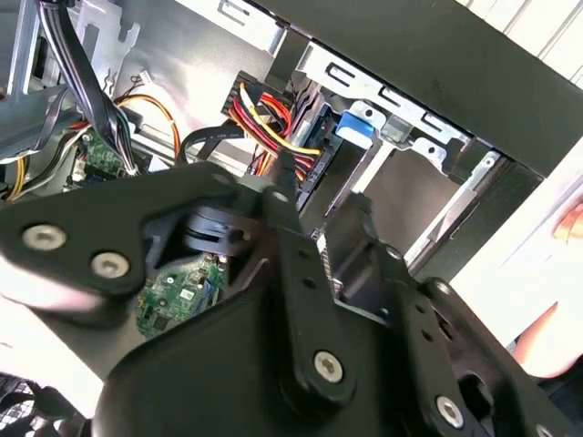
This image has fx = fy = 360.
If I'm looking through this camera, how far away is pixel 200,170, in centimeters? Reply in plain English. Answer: From the viewpoint of this photo, pixel 200,170 is 11 cm away.
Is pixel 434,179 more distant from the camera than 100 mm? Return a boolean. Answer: True
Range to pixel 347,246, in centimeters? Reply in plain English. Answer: Seen from the camera, pixel 347,246 lies at a depth of 13 cm.
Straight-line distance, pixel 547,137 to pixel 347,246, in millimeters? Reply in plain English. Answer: A string stretched from pixel 547,137 to pixel 347,246 would measure 102 mm.
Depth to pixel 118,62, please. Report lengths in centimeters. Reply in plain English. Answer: The z-distance from the camera to pixel 118,62 is 24 cm.
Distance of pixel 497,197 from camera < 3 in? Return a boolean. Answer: False
